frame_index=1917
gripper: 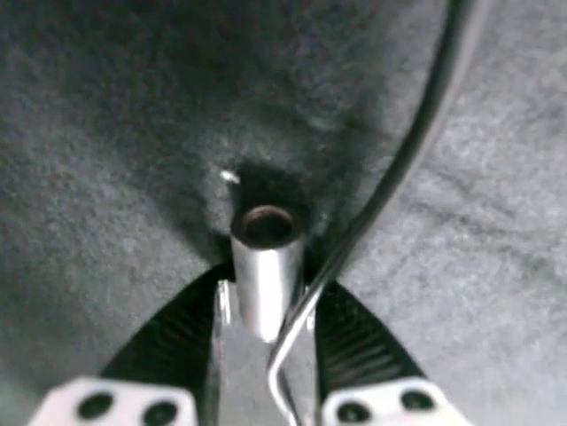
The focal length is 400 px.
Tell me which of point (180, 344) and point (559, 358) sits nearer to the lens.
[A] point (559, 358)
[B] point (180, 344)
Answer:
B
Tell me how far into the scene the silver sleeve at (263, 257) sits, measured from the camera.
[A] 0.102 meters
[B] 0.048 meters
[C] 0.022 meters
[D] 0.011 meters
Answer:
A
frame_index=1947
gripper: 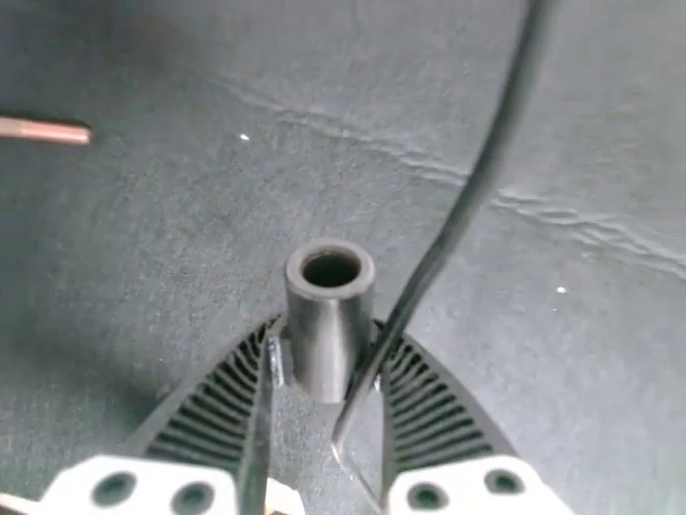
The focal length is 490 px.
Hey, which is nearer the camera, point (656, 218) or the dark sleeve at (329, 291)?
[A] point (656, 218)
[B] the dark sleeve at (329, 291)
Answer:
B
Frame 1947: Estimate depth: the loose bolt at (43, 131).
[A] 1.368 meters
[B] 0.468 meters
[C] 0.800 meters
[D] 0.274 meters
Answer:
D
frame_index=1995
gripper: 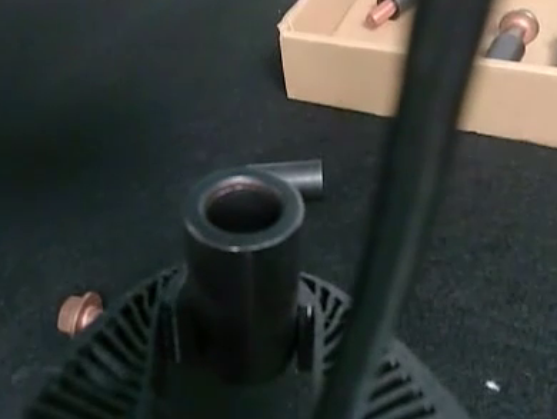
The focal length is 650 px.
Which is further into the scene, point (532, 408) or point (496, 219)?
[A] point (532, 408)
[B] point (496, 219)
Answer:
B
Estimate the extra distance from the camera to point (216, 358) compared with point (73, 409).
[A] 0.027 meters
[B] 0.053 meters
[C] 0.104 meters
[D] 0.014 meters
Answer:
A
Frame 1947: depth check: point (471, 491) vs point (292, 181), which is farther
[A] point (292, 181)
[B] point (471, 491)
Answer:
A
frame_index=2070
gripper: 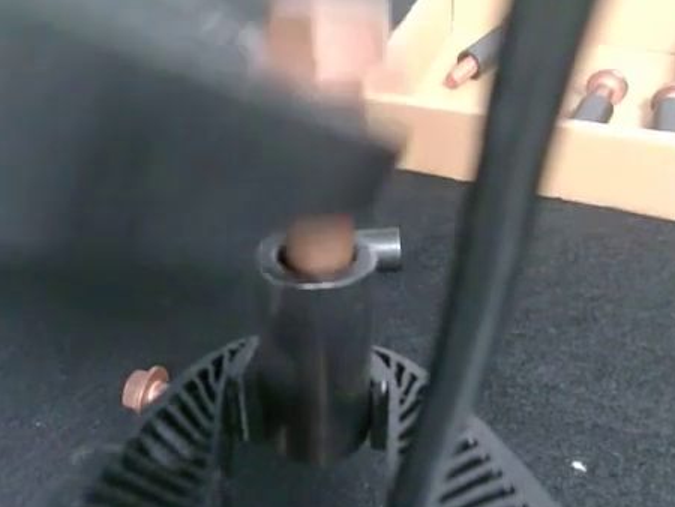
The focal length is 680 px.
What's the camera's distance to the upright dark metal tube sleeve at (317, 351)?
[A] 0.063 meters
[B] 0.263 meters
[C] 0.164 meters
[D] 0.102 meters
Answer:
D
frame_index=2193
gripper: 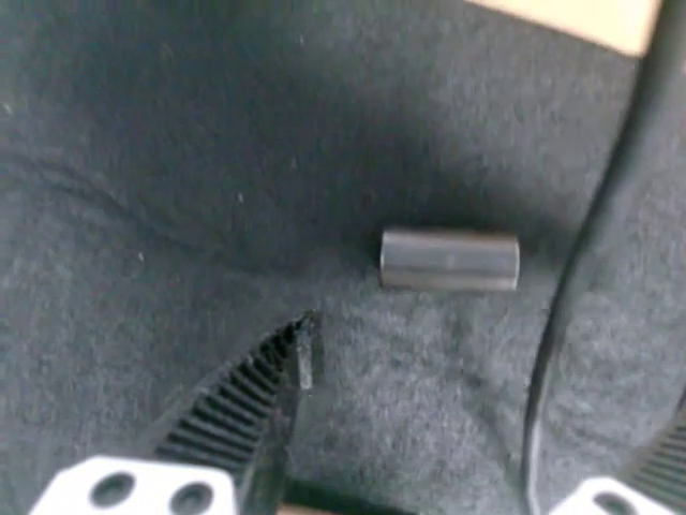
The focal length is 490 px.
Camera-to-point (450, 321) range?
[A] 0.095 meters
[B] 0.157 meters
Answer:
B
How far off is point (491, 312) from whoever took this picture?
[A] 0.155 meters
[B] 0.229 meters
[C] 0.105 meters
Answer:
A
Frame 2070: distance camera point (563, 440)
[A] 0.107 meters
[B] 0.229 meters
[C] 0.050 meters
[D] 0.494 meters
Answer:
B
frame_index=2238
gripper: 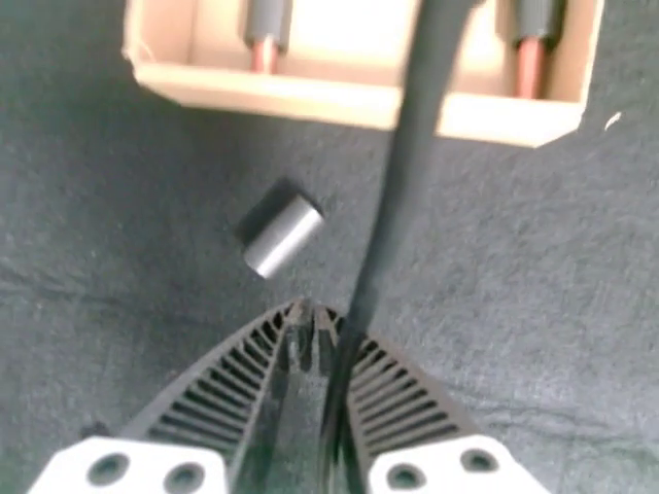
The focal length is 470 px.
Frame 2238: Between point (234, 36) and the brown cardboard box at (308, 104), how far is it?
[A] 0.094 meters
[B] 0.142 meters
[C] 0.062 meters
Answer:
C
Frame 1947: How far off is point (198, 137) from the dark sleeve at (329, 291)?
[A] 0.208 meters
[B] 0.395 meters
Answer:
A
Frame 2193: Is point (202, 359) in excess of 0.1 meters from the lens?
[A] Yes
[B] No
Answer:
A
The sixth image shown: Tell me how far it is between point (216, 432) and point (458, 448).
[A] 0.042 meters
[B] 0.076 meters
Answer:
A
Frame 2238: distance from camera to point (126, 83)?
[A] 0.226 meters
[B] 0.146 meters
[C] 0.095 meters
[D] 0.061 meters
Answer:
A
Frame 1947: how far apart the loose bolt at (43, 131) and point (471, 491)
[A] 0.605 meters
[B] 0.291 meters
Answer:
B
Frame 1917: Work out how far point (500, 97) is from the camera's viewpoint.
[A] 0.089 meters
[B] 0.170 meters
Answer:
A
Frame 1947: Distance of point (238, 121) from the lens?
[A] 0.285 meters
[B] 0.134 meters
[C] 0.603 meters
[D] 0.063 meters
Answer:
A
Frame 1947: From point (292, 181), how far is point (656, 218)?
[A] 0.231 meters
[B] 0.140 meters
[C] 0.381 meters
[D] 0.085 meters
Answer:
A
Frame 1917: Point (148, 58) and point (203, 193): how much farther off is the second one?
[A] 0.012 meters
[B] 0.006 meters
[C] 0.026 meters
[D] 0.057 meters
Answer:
C
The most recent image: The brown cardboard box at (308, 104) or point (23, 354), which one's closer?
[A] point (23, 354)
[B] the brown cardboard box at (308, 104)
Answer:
B
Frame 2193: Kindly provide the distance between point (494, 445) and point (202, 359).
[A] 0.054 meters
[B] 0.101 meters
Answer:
B
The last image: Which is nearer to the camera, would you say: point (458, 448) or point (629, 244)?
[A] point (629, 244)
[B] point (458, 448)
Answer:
B
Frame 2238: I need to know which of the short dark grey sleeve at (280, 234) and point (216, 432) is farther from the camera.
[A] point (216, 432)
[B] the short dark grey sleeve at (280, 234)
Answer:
B
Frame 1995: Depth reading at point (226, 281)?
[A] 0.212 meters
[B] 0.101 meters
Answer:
B
